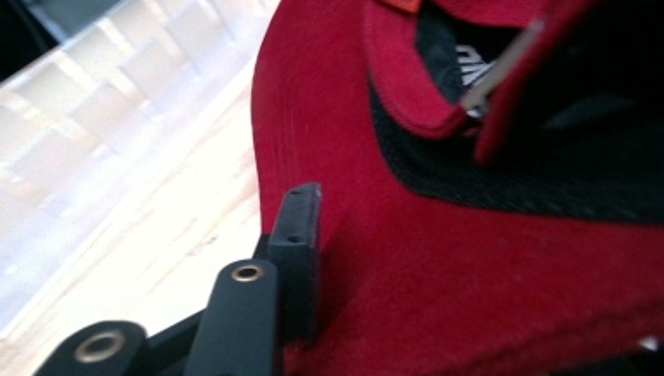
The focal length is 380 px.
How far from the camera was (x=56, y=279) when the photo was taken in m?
0.203

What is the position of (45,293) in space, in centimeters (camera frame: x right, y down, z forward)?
(-15.2, 5.6, 19.6)

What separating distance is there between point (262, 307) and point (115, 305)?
0.547 feet

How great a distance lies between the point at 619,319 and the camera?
51 mm

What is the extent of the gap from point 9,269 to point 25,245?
0.015 meters

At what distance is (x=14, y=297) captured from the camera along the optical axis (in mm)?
192

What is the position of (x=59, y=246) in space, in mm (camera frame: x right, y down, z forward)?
(-162, 35, 220)

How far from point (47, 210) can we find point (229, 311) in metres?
0.220

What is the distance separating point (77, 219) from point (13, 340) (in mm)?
77

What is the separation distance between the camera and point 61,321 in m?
0.184

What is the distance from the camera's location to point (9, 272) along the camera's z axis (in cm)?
20.2

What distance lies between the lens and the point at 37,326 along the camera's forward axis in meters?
0.181

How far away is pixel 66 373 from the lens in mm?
49

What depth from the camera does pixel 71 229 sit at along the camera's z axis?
227mm

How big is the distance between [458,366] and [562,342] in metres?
0.015

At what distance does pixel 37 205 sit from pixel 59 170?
2.3 centimetres

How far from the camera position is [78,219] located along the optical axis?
0.753ft

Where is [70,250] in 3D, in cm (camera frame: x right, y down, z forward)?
(-15.5, 3.7, 21.9)
